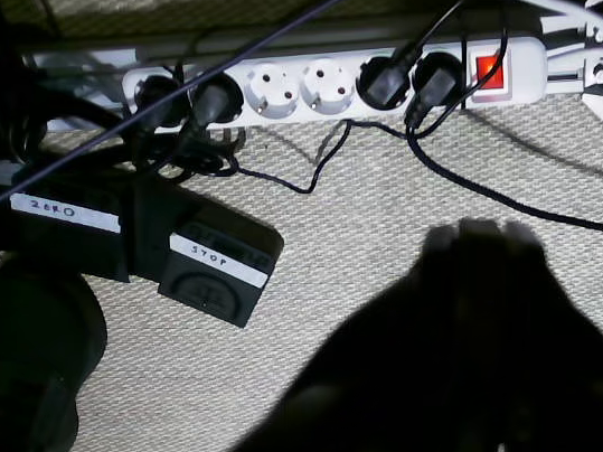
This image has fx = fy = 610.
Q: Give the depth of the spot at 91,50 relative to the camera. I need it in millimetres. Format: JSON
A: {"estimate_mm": 471}
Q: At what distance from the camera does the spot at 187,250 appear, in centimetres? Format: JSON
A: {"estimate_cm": 50.0}
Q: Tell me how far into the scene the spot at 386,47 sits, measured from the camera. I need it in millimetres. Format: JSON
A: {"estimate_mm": 395}
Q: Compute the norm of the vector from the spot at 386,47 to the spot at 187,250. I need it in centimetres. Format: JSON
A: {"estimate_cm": 21.7}
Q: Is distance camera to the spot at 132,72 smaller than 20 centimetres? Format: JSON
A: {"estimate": false}
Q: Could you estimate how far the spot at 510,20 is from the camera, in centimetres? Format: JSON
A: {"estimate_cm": 36.5}
